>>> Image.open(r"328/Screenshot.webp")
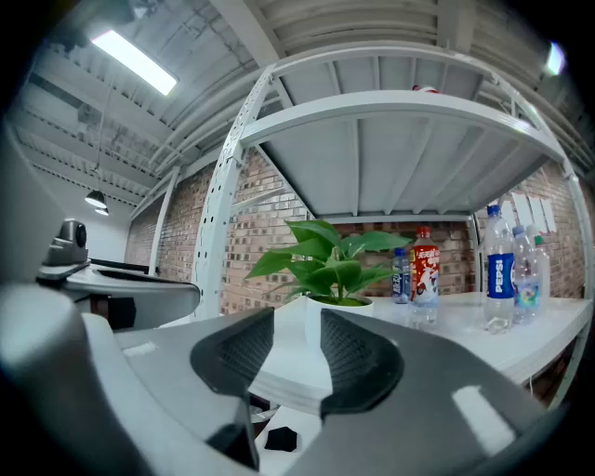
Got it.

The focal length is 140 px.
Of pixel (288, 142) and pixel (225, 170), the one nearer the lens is pixel (225, 170).
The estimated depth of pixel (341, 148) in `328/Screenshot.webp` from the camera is 29.5 centimeters.
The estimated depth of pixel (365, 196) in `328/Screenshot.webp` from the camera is 51.8 centimeters.
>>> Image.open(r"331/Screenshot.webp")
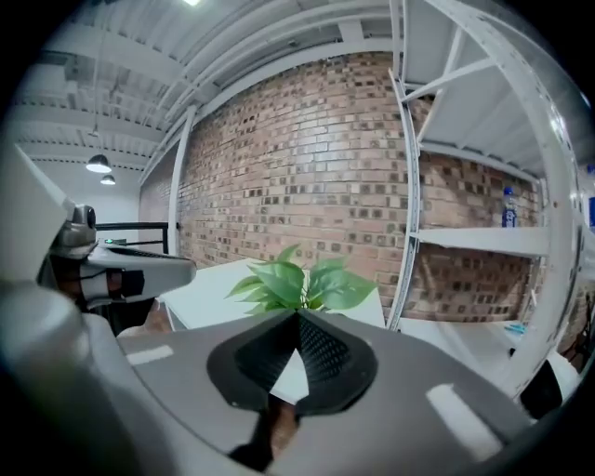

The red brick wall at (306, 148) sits 72.8 centimeters from the camera.
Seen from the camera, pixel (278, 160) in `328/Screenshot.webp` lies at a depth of 35.0 centimeters.
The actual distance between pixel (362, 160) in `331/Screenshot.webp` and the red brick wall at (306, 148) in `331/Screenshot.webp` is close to 31.9 centimeters.
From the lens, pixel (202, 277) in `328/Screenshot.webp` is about 19.0 centimeters away.
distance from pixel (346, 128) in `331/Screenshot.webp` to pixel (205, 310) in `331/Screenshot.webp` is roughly 100.9 centimeters
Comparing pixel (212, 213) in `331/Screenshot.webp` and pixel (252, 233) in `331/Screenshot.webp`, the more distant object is pixel (212, 213) in `331/Screenshot.webp`.
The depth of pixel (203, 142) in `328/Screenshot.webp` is 167.3 centimeters.
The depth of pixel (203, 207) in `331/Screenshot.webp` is 118.2 centimeters.
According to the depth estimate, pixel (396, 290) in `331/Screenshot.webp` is 54.3 centimeters from the camera.
